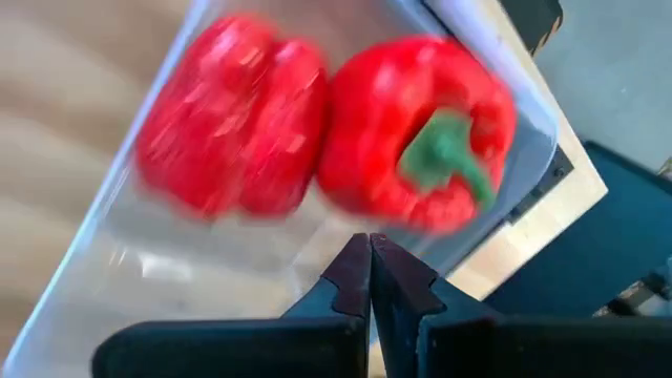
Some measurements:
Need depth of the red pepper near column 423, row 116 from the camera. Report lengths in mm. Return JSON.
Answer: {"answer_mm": 112}
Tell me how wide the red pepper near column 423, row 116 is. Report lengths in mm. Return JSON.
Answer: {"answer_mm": 67}
